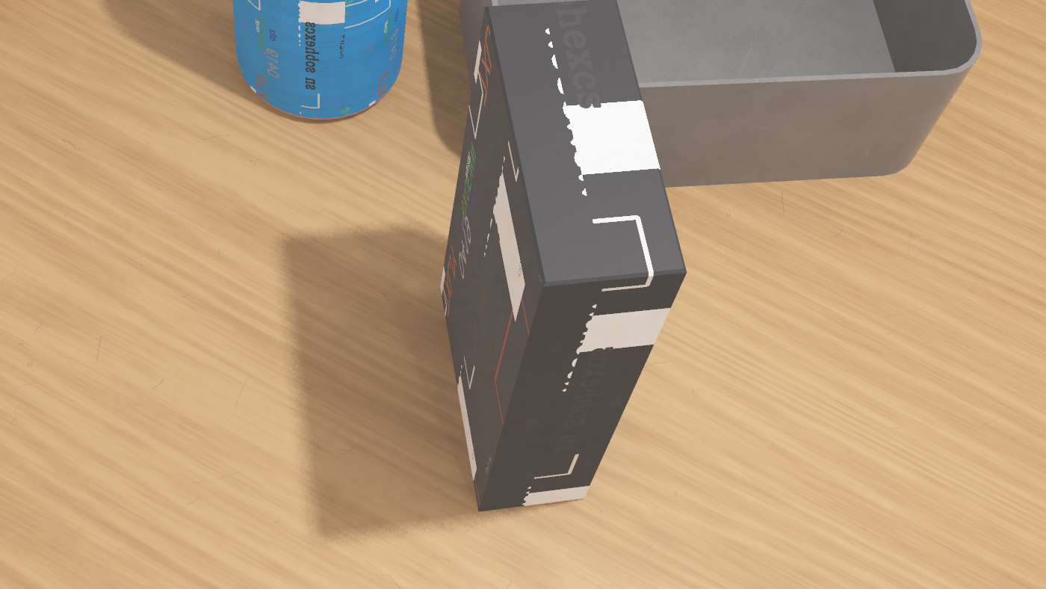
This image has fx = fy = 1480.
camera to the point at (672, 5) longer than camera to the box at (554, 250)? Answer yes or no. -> yes
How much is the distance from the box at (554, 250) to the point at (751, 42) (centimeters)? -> 28.3 centimeters
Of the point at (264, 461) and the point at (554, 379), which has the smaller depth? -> the point at (554, 379)
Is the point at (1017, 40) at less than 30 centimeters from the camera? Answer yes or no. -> no
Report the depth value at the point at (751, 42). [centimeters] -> 62.5 centimeters
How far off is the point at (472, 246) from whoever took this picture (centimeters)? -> 47.0 centimeters
